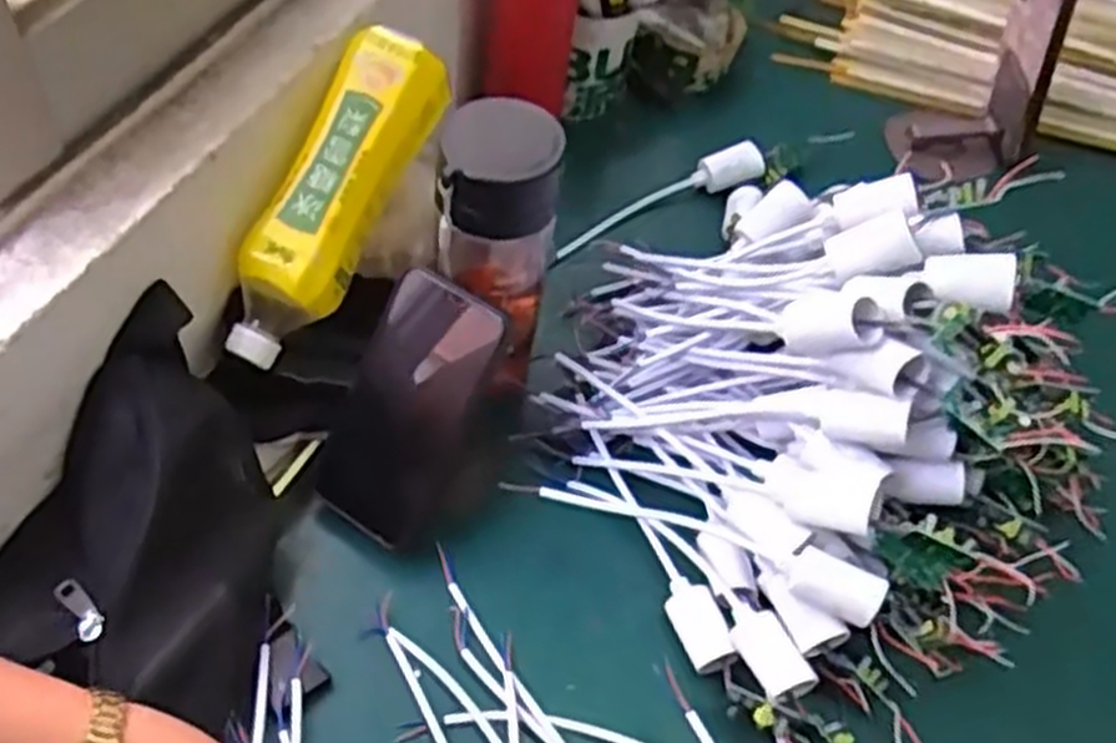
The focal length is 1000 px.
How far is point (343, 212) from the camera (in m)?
0.587
